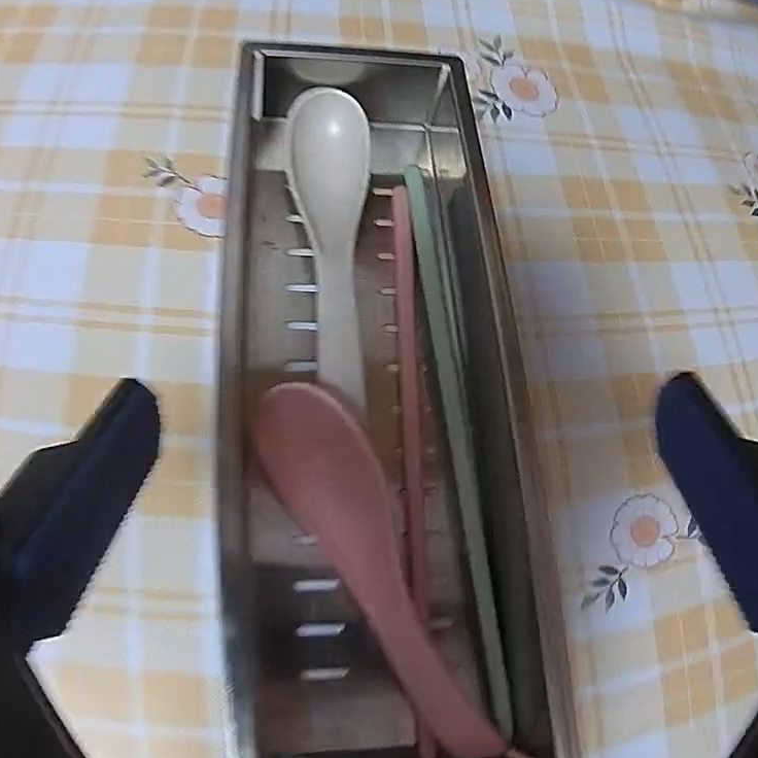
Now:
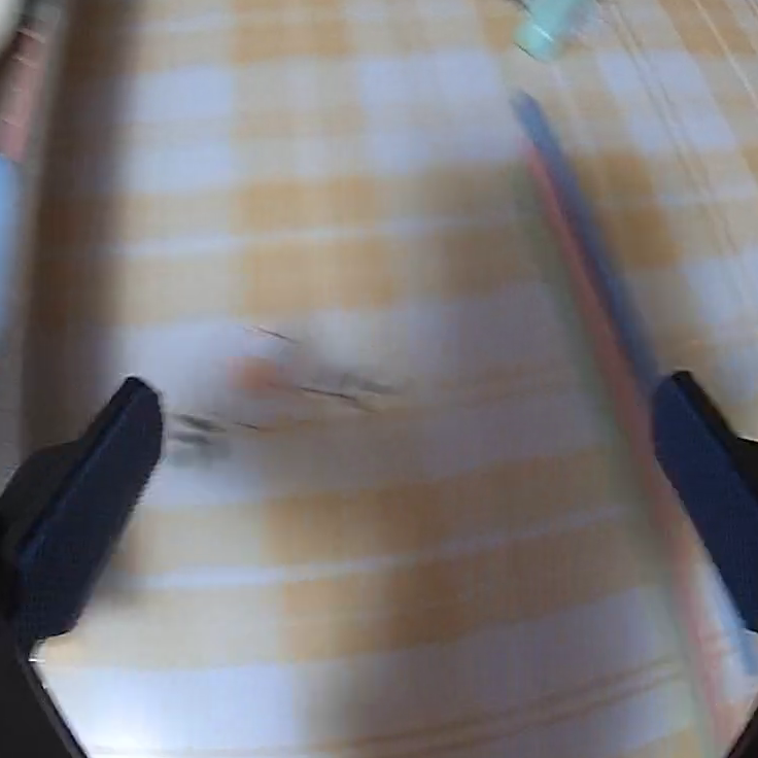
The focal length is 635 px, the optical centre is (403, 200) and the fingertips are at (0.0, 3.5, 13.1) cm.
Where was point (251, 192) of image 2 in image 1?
[617, 385]
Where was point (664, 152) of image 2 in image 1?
out of view
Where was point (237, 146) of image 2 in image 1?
[600, 343]
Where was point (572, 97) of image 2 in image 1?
out of view
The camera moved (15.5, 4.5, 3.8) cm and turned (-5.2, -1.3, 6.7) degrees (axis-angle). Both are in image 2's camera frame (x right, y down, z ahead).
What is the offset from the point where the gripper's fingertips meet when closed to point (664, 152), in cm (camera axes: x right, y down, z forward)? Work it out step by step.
Match in image 1: out of view, so can't triangulate
Depth ≈ 24.4 cm
Right of the camera ≈ 10.7 cm
Down from the camera ≈ -1.9 cm
Offset = (right, down, depth) − fingertips = (10.7, -1.9, 24.4) − (0.0, 3.5, 13.1) = (10.7, -5.4, 11.3) cm
Between the fingers? no
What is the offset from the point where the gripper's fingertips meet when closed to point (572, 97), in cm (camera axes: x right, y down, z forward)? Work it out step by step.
Match in image 1: out of view, so can't triangulate
Depth ≈ 25.3 cm
Right of the camera ≈ 6.9 cm
Down from the camera ≈ -4.3 cm
Offset = (right, down, depth) − fingertips = (6.9, -4.3, 25.3) − (0.0, 3.5, 13.1) = (6.9, -7.8, 12.2) cm
Between the fingers? no
